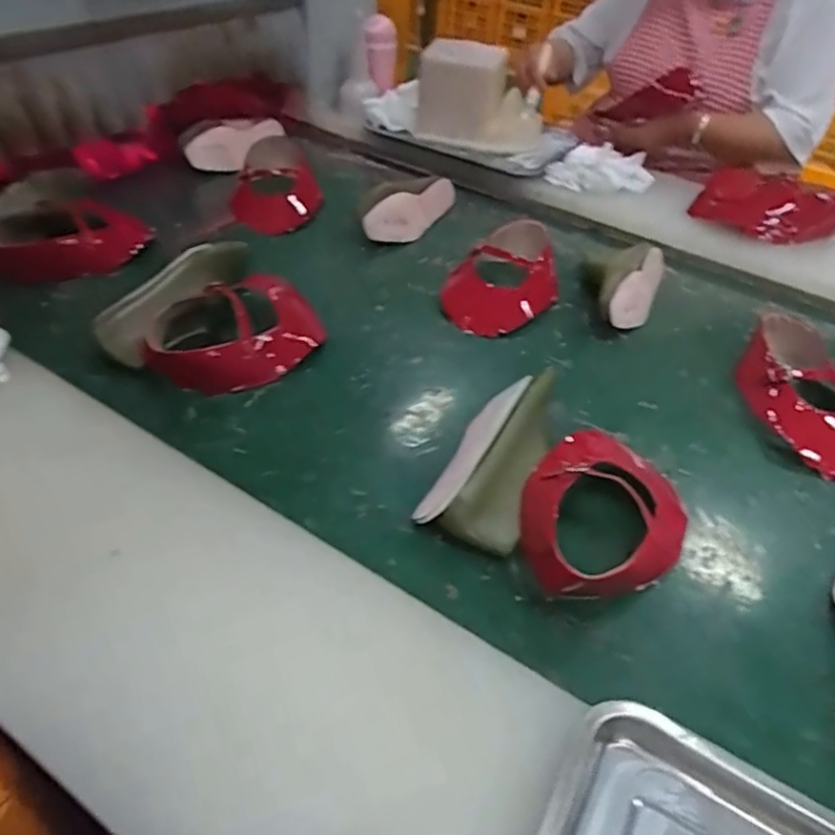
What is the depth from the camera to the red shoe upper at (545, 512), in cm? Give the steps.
Opposite edges: (598, 429), (598, 598)
True size across the view ≈ 16.5 cm
Apparent size = 598 - 429 = 169 px
Focal length ≈ 620 px
Depth = focal length · true size / apparent size = 620 · 16.5 / 169 = 60.5 cm
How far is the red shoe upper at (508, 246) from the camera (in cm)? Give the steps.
Opposite edges: (444, 314), (549, 239)
True size across the view ≈ 19.5 cm
Apparent size = √((549 - 444)² + (314 - 239)²) = 129 px
Depth = focal length · true size / apparent size = 620 · 19.5 / 129 = 93.7 cm
